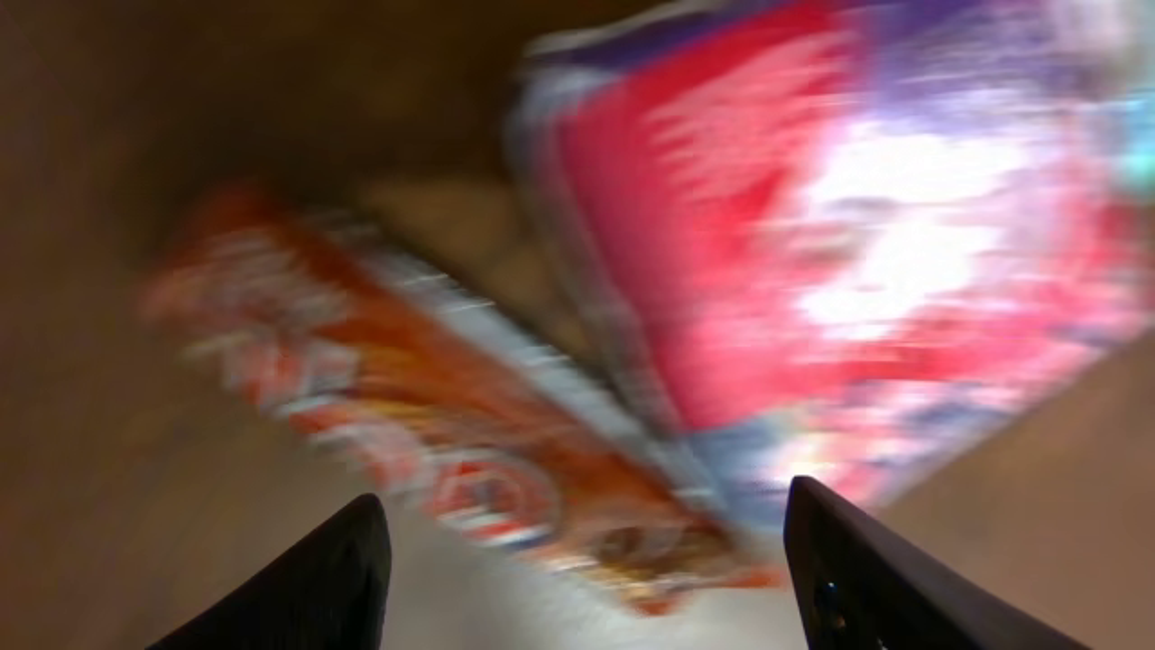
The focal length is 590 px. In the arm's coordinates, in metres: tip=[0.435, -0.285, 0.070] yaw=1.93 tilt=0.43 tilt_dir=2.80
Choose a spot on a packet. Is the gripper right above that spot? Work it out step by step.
Packet: pixel (820, 174)
Spot straight below the gripper: (497, 415)
Error right in the image ≈ 0.060 m
Error up in the image ≈ 0.062 m
Image right, in the arm's axes = (cos(yaw), sin(yaw)) = (cos(1.93), sin(1.93)) = (-0.352, 0.936)
Image up, in the arm's axes = (-sin(yaw), cos(yaw)) = (-0.936, -0.352)
Move = error right * image right + error up * image up = 0.060 * (-0.352, 0.936) + 0.062 * (-0.936, -0.352) = (-0.079, 0.034) m
New position = tip + move = (0.435, -0.285) + (-0.079, 0.034) = (0.356, -0.251) m
Distance to move = sqrt((-0.079)^2 + 0.034^2) = 0.086 m
Lined up (within 0.02 m)? 0.086 >= 0.02, so no
